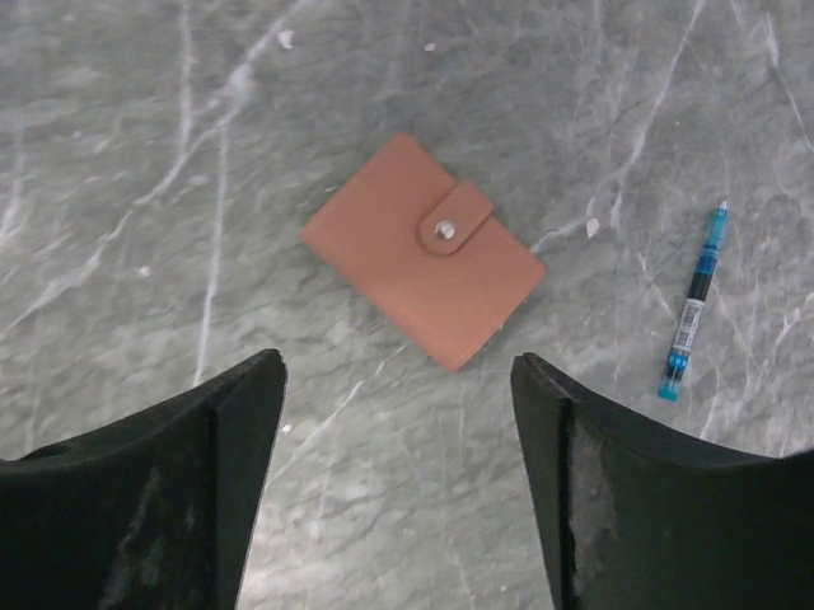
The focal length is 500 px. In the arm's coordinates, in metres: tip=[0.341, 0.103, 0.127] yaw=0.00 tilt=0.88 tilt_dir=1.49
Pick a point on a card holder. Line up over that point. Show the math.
Card holder: pixel (413, 235)
Going straight down, the gripper lands at: (389, 330)
Gap right in the image ≈ 0.011 m
Gap up in the image ≈ 0.048 m
Image right, in the arm's axes = (cos(yaw), sin(yaw)) = (cos(0.00), sin(0.00)) = (1.000, 0.000)
Image up, in the arm's axes = (-sin(yaw), cos(yaw)) = (0.000, 1.000)
Move = gap right × image right + gap up × image up = 0.011 × (1.000, 0.000) + 0.048 × (0.000, 1.000) = (0.011, 0.048) m
Target = tip + move = (0.341, 0.103) + (0.011, 0.048) = (0.352, 0.151) m
Distance to move = √(0.011² + 0.048²) = 0.049 m
Lined up to begin with (within 0.02 m)? 0.049 ≥ 0.02, so no
